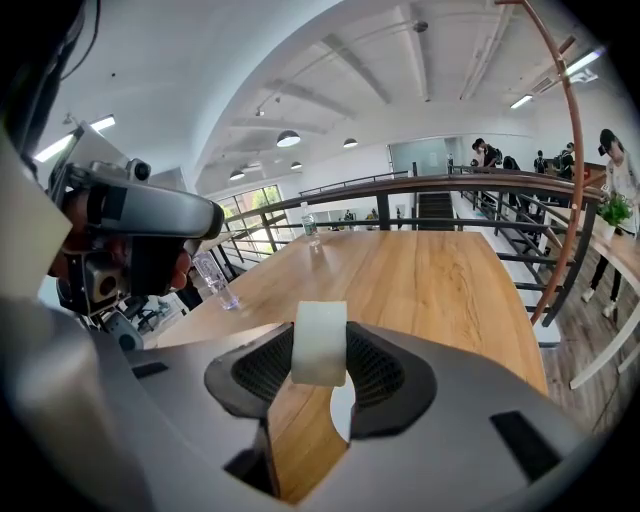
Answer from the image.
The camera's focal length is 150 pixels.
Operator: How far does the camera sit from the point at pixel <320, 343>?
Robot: 9.2 centimetres.
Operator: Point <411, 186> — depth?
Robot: 63.7 centimetres.
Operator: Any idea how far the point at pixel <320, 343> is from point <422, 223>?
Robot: 84.8 centimetres.
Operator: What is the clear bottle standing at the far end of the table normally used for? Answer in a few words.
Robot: Holding drinks such as water
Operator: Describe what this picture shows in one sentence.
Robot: A gripper holds a small white block above a wooden table in a bright indoor space with railings, while several people stand in the background.
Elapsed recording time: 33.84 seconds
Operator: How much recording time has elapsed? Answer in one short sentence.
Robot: The elapsed recording time is 33.84 seconds.
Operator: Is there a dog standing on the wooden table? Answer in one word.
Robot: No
